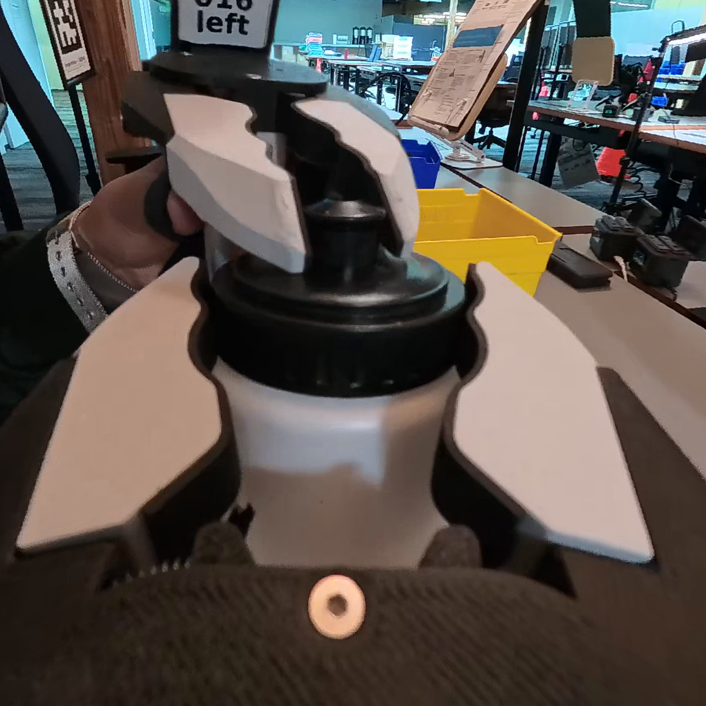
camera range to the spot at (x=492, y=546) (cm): 7.5
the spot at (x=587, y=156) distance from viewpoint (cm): 326.8
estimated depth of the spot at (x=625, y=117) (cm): 223.7
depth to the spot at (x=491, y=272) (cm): 11.9
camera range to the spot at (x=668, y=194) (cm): 236.2
